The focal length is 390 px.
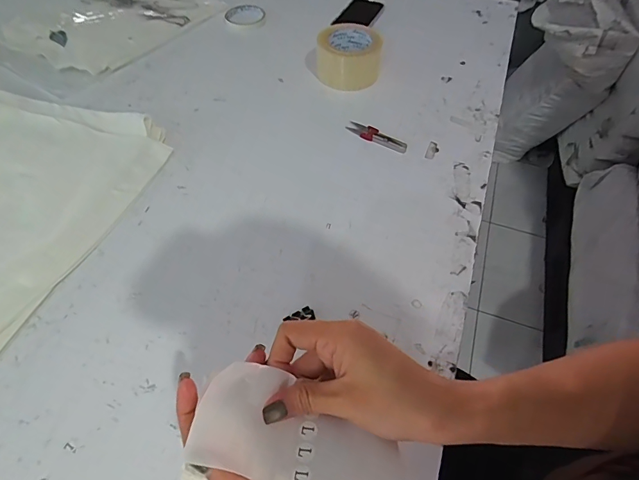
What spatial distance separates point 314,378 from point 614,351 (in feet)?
0.82

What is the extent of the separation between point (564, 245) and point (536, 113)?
505 millimetres

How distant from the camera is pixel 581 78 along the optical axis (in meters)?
1.31

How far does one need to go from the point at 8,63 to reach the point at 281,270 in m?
0.64

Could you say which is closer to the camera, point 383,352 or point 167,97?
point 383,352

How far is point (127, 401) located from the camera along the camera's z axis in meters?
0.38

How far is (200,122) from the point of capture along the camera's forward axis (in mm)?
623

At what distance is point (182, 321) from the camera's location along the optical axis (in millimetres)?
430

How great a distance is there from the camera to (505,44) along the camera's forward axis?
0.78 metres

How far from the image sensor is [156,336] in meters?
0.42

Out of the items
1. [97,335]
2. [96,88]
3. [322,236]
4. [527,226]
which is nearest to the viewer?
[97,335]

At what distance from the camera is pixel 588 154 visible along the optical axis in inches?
53.29

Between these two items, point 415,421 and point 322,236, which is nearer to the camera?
point 415,421

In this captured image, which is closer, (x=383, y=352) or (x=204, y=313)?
(x=383, y=352)

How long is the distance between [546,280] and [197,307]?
4.415 ft

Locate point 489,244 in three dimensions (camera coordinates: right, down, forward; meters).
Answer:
(0.647, 0.016, 1.477)

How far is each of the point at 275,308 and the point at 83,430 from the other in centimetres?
21.5

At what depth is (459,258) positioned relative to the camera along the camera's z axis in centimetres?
49.0

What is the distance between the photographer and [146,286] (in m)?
0.45

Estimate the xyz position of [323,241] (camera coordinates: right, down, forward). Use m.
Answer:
(0.005, 0.002, 0.497)

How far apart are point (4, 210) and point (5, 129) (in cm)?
16.2

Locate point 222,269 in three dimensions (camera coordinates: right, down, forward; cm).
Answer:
(-11.7, 3.5, 46.9)

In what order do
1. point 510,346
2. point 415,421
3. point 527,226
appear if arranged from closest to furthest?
point 415,421
point 510,346
point 527,226
